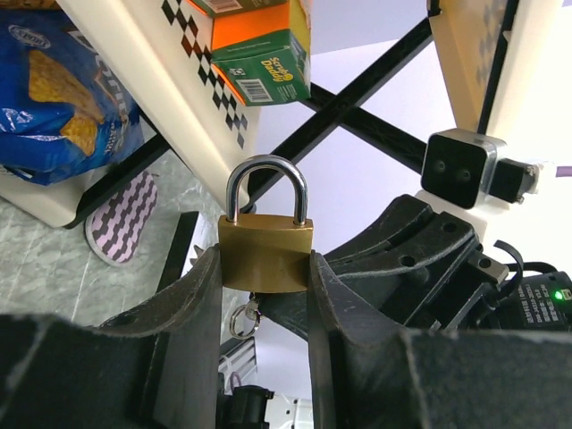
### What's farther from the viewpoint: the padlock near (265, 255) or the point at (105, 241)? Answer in a sentence.
Of the padlock near (265, 255) and the point at (105, 241), the one farther from the camera is the point at (105, 241).

### How much distance separates the camera from the chip bag near (54, 98) (cm)? Answer in a sentence.
The chip bag near (54, 98) has a depth from the camera of 27.3cm.

### what is distance of the point at (320, 96) to the camera
(in cm) Answer in a sentence.
Along the camera's viewing axis, the point at (320, 96) is 39.2cm out.

### How far back from the lens is the point at (535, 53) (cm)? Answer in a sentence.
The camera is separated from the point at (535, 53) by 18.7cm.

### What's the camera depth reading for the point at (165, 237) (cm)? Answer in a sentence.
From the lens, the point at (165, 237) is about 58.3cm away.

### how far apart the padlock near (265, 255) and the point at (261, 313)
(in cm) Answer in a sentence.
The straight-line distance between the padlock near (265, 255) and the point at (261, 313) is 3.1cm.

### If I'm looking through this camera, how far away is the point at (261, 313) (cm)? Answer in a sentence.
From where the picture was taken, the point at (261, 313) is about 15.1cm away.

### Work out how far the point at (46, 124) is from the camera's viewpoint. (in cm) Answer in a sentence.
The depth of the point at (46, 124) is 26.3cm.

